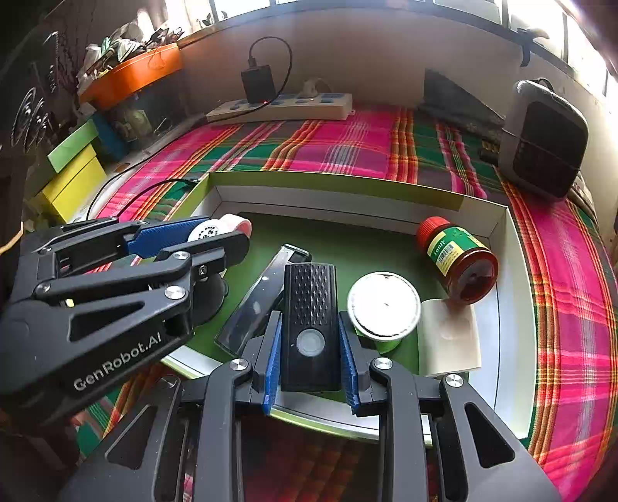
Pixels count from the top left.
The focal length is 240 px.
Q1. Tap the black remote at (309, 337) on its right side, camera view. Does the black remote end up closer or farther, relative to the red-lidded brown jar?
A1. farther

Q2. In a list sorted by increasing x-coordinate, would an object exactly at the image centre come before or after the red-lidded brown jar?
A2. before

